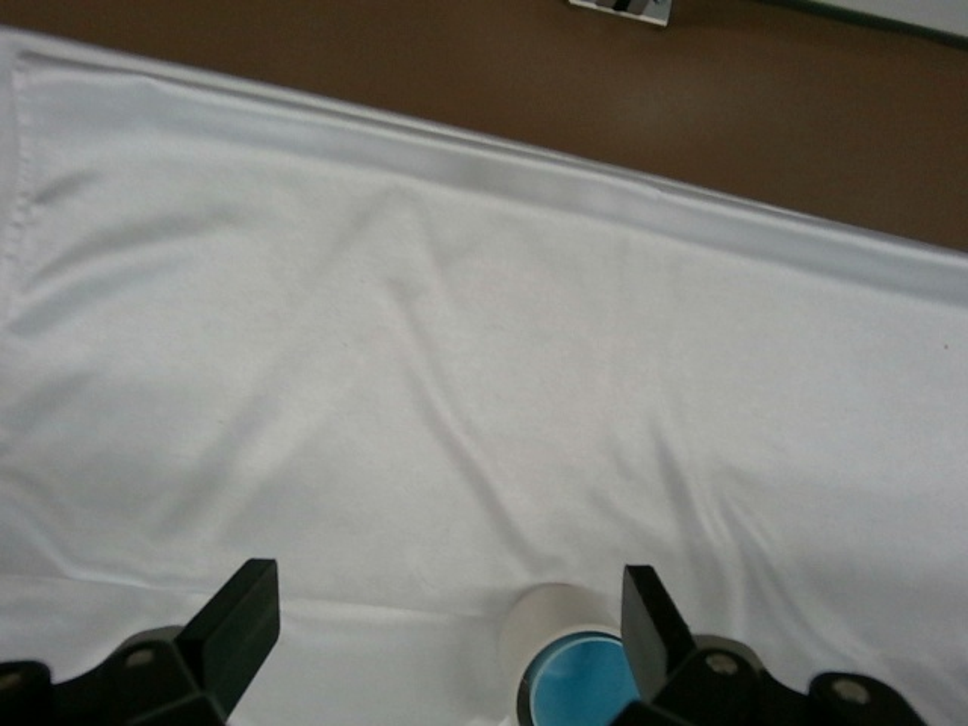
shift to point the jaws at the mug @ [557, 623] ... 5.3 cm to the right; 11.4 cm down
the mug @ [557, 623] along-axis offset from the fingertips ... 19.2 cm
